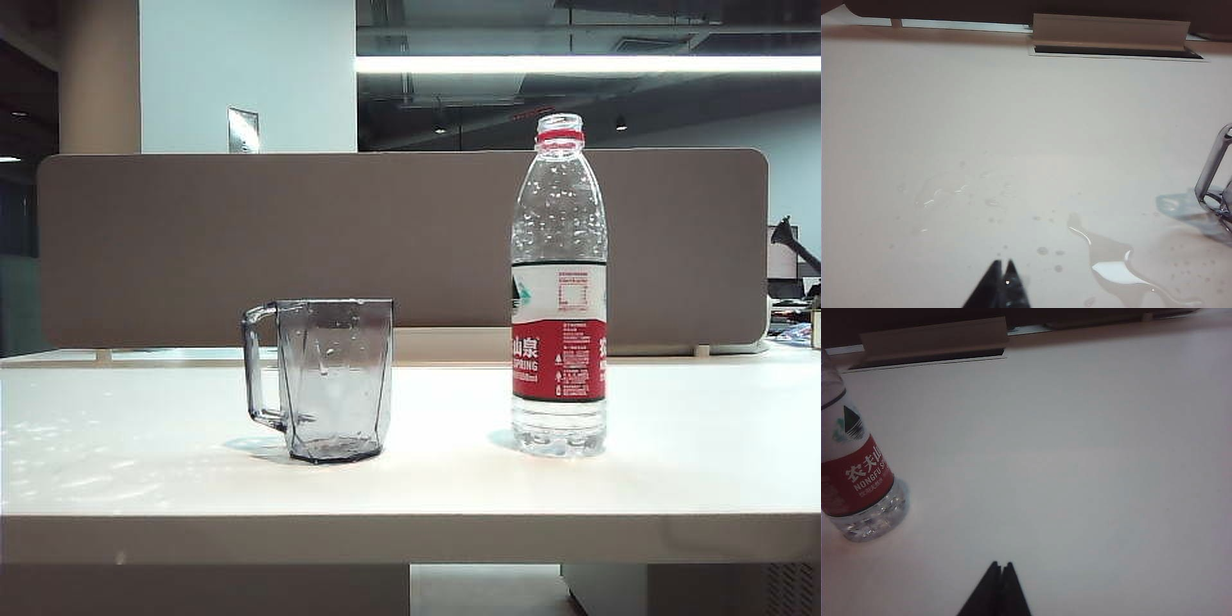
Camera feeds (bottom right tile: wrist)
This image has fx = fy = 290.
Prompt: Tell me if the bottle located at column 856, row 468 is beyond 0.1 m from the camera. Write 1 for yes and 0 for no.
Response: 1

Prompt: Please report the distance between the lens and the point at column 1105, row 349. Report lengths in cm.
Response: 57.1 cm

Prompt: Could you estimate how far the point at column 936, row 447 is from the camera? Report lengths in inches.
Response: 15.0 in

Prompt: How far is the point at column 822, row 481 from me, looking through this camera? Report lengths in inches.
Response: 8.7 in

